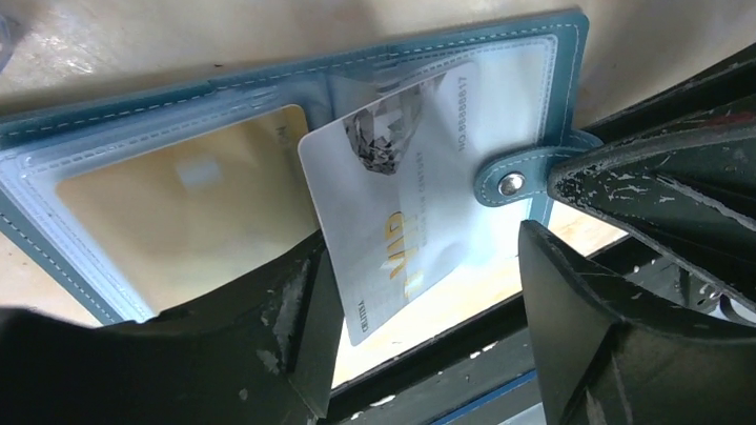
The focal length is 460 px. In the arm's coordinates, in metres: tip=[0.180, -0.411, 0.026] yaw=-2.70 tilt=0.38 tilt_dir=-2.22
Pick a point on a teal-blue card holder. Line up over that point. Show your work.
Teal-blue card holder: pixel (568, 37)
Going straight down, the gripper lands at: (431, 230)
Gap right in the image ≈ 0.044 m
Gap up in the image ≈ 0.058 m
Image right, in the arm's axes = (cos(yaw), sin(yaw)) = (cos(-2.70), sin(-2.70)) = (-0.904, -0.427)
Image up, in the arm's axes = (-sin(yaw), cos(yaw)) = (0.427, -0.904)
Move = gap right × image right + gap up × image up = 0.044 × (-0.904, -0.427) + 0.058 × (0.427, -0.904) = (-0.015, -0.071) m
Goal = tip + move = (0.180, -0.411) + (-0.015, -0.071) = (0.165, -0.482) m
Distance to move = √((-0.015)² + (-0.071)²) = 0.073 m
Lined up to begin with (within 0.02 m)? 0.073 ≥ 0.02, so no
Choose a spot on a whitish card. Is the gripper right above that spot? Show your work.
Whitish card: pixel (400, 184)
Going straight down, the gripper lands at: (431, 230)
Gap right in the image ≈ -0.010 m
Gap up in the image ≈ 0.026 m
Image right, in the arm's axes = (cos(yaw), sin(yaw)) = (cos(-2.70), sin(-2.70)) = (-0.904, -0.427)
Image up, in the arm's axes = (-sin(yaw), cos(yaw)) = (0.427, -0.904)
Move = gap right × image right + gap up × image up = -0.010 × (-0.904, -0.427) + 0.026 × (0.427, -0.904) = (0.020, -0.019) m
Goal = tip + move = (0.180, -0.411) + (0.020, -0.019) = (0.200, -0.430) m
Distance to move = √(0.020² + (-0.019)²) = 0.028 m
Lined up (within 0.02 m)? 0.028 ≥ 0.02, so no
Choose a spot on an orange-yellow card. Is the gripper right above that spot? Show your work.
Orange-yellow card: pixel (189, 205)
Going straight down, the gripper lands at: (431, 230)
Gap right in the image ≈ -0.066 m
Gap up in the image ≈ 0.026 m
Image right, in the arm's axes = (cos(yaw), sin(yaw)) = (cos(-2.70), sin(-2.70)) = (-0.904, -0.427)
Image up, in the arm's axes = (-sin(yaw), cos(yaw)) = (0.427, -0.904)
Move = gap right × image right + gap up × image up = -0.066 × (-0.904, -0.427) + 0.026 × (0.427, -0.904) = (0.071, 0.005) m
Goal = tip + move = (0.180, -0.411) + (0.071, 0.005) = (0.251, -0.406) m
Distance to move = √(0.071² + 0.005²) = 0.071 m
Lined up (within 0.02 m)? 0.071 ≥ 0.02, so no
